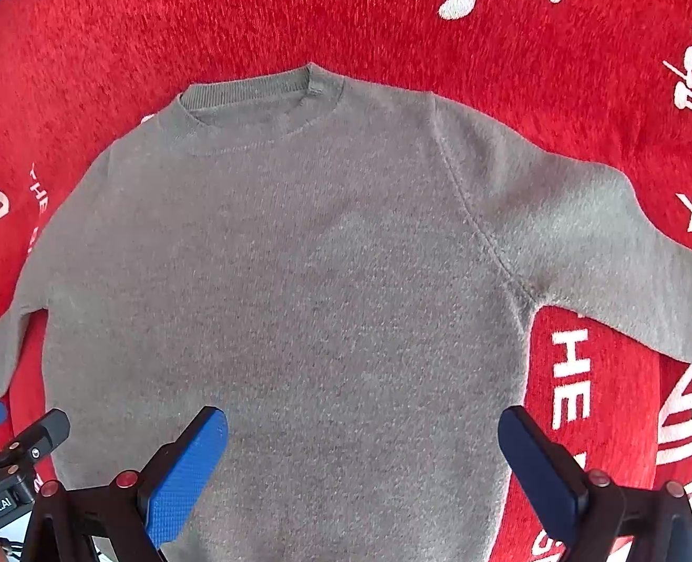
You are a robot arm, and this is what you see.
[INFO] point (369, 333) camera range: 19.2 cm
[INFO] line length point (408, 536) to point (293, 180): 26.1 cm
[INFO] farther from viewpoint point (296, 106) vs point (602, 413): point (296, 106)
[INFO] closer: point (257, 482) or point (293, 180): point (257, 482)
[INFO] depth to point (408, 536): 15.6 cm
[INFO] viewer distance to point (576, 427): 16.9 cm
